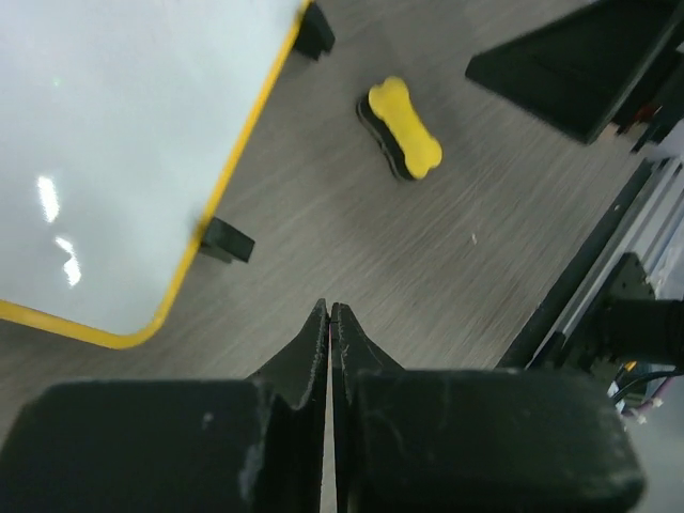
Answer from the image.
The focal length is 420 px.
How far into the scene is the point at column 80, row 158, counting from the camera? 162mm or so.
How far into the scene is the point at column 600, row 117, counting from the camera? 191mm or so.
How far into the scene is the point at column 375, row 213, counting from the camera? 306mm or so.
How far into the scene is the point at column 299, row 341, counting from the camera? 105mm or so.
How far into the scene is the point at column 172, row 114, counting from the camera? 184mm or so.
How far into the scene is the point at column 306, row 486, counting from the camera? 66mm or so.
